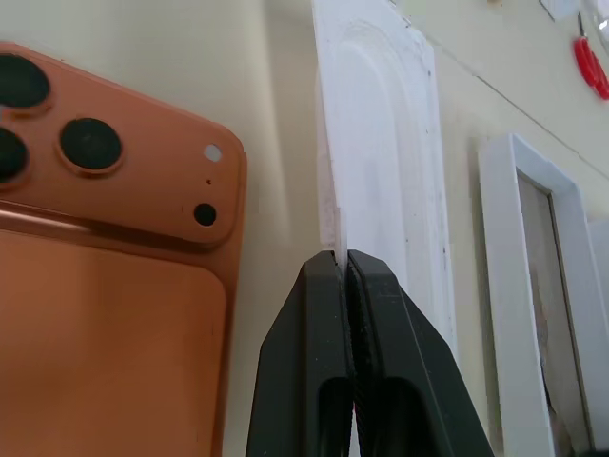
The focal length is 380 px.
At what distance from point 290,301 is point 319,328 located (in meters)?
0.011

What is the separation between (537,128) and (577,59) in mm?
230

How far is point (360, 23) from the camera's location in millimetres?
153

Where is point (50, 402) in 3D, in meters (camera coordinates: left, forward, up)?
(0.057, 0.083, -0.039)

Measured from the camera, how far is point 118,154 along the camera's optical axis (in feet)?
0.334

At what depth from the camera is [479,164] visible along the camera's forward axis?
0.255m

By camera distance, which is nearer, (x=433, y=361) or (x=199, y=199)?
(x=433, y=361)

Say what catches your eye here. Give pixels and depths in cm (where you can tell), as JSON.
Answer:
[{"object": "phone", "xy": [106, 313], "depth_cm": 9.2}, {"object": "insert", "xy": [380, 152]}]

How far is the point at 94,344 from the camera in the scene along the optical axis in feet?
0.294

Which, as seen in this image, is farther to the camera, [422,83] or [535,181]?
[535,181]

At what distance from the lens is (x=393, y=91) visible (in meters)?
0.164

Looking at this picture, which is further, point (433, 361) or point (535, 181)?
point (535, 181)

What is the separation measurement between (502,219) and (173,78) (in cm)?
19.9

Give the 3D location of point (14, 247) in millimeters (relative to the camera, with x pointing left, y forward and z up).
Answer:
(67, 85, -4)

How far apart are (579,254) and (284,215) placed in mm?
292

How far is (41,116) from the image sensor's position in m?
0.093

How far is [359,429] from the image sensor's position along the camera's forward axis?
0.067 metres

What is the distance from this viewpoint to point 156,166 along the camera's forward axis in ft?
0.352
